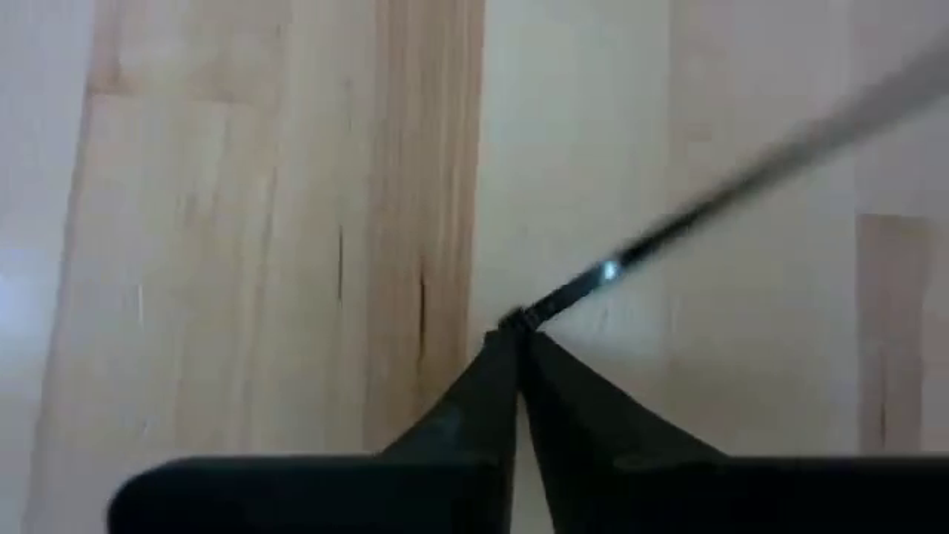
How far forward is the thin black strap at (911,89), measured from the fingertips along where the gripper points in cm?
The forward distance from the fingertips along the tool axis to the thin black strap at (911,89) is 0.6 cm.

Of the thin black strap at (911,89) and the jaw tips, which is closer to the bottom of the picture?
The jaw tips are closer to the bottom edge than the thin black strap at (911,89).

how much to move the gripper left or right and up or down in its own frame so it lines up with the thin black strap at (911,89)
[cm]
In the gripper frame, pointing the fingers straight at the thin black strap at (911,89) calls for a shift of 7.7 cm to the right and 5.7 cm up.

